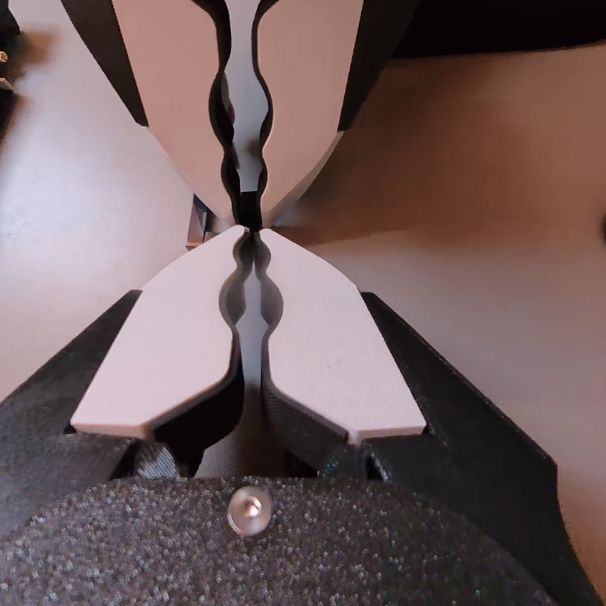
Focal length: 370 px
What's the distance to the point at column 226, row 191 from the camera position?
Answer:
12.8 cm
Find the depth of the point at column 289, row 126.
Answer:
11.0 cm
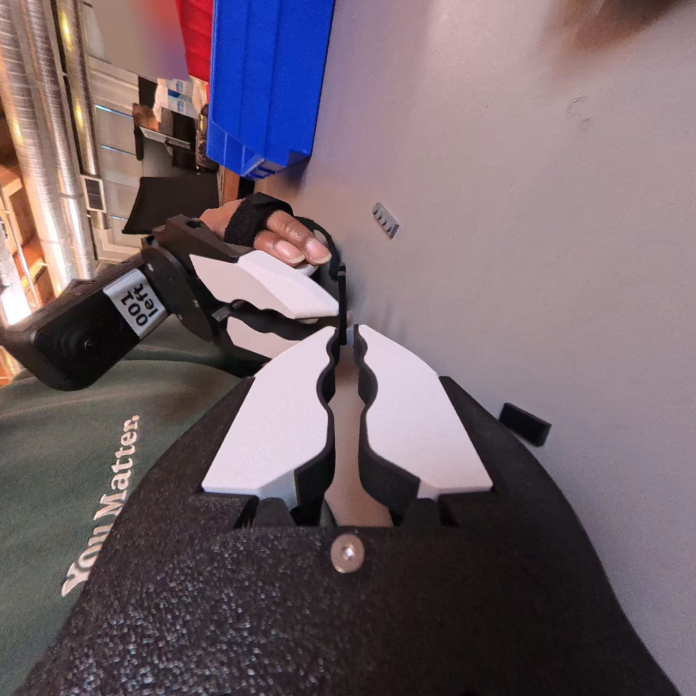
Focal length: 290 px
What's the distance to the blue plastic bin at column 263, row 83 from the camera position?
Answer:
27.7 cm
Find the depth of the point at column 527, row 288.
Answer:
10.8 cm
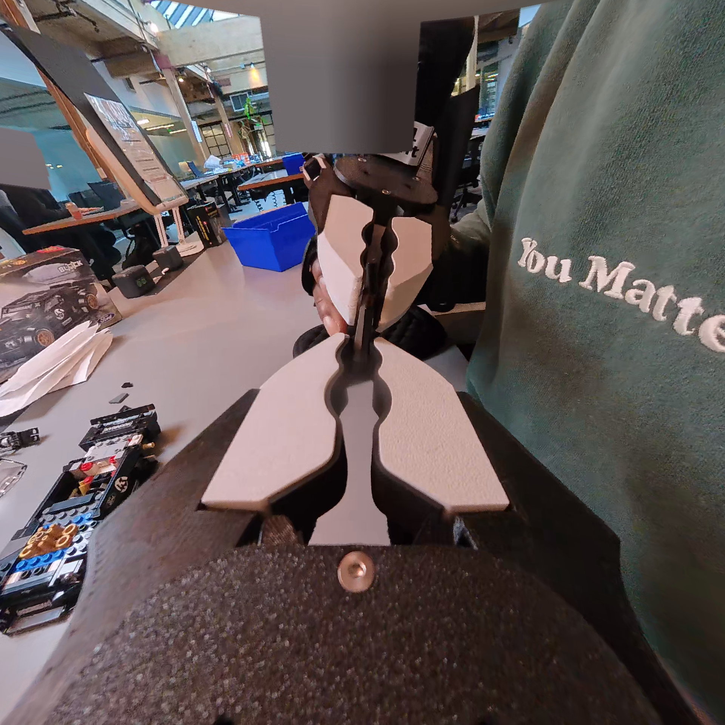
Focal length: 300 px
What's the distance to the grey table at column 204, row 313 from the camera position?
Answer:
57.5 cm
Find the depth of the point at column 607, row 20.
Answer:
13.3 cm
